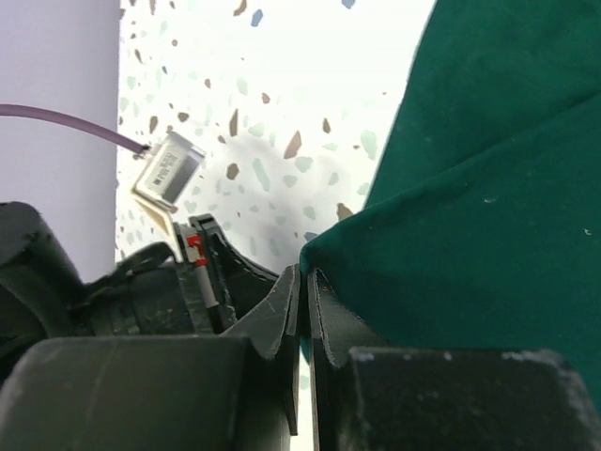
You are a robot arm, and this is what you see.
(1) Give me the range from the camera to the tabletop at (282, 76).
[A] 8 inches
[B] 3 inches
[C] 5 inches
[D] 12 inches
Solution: [D]
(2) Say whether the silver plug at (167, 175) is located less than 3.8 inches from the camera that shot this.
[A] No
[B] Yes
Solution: [A]
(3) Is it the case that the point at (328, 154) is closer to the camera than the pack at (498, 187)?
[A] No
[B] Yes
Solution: [A]
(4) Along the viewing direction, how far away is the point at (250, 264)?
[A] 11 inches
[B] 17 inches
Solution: [A]
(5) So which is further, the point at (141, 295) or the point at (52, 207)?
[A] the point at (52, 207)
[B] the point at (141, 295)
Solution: [A]
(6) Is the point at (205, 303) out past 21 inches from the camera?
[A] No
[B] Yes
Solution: [A]
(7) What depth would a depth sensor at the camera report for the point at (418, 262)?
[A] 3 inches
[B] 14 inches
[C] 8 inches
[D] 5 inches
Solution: [C]
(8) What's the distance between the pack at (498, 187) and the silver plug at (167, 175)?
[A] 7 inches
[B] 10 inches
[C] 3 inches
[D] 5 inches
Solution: [A]
